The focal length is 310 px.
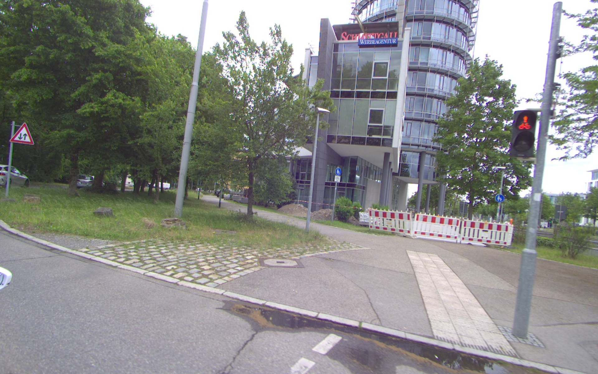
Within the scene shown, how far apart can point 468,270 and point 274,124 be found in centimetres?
679

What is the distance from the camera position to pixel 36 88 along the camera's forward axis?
42.1ft

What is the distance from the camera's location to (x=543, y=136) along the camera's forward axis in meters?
3.96

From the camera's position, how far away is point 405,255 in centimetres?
825

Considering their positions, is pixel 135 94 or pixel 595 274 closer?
pixel 595 274

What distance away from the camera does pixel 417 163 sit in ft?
151

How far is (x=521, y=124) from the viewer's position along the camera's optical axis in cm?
403

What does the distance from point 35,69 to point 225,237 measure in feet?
37.6

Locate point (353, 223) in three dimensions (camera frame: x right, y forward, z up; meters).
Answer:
(3.11, 17.82, -1.56)

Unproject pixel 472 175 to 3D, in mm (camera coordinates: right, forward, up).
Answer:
(11318, 20148, 1248)

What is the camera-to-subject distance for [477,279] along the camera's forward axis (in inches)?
252

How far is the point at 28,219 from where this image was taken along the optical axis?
7.73m

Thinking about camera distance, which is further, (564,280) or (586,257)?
(586,257)

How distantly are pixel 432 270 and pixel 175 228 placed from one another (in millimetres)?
6300

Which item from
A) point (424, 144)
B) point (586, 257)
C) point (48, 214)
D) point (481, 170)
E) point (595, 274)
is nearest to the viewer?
point (48, 214)

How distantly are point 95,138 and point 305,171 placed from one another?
3471 centimetres

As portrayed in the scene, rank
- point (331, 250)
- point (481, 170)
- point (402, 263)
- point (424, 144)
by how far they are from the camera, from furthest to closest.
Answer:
point (424, 144)
point (481, 170)
point (331, 250)
point (402, 263)

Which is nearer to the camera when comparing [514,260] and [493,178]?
[514,260]

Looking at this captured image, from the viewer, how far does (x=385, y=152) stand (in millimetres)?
27604

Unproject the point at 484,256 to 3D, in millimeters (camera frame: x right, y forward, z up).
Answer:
(5898, 9832, -1886)

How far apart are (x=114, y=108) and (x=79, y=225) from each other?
6.16 m

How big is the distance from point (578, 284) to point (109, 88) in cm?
1556

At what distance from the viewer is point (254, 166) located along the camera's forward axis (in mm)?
11088
